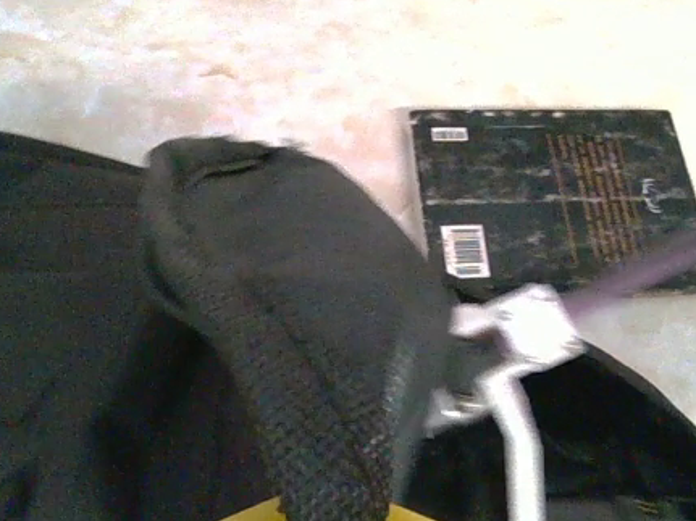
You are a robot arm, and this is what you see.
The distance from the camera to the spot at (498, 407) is 18.3 cm.
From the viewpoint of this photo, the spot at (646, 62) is 54.4 cm away.
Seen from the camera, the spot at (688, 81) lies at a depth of 54.1 cm.
